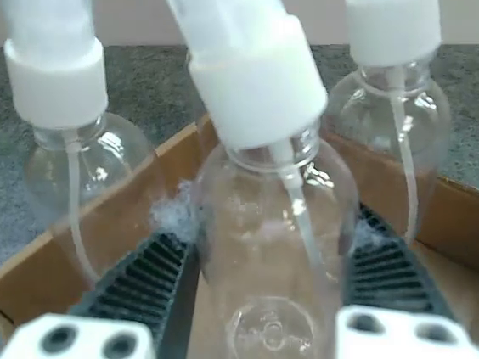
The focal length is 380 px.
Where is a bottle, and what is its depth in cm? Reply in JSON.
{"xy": [386, 117], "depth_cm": 11.6}
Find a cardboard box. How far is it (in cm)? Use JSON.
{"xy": [458, 246], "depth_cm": 16.6}
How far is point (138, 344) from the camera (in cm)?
7.0
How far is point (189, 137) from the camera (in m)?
0.192
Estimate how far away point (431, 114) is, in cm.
11.8
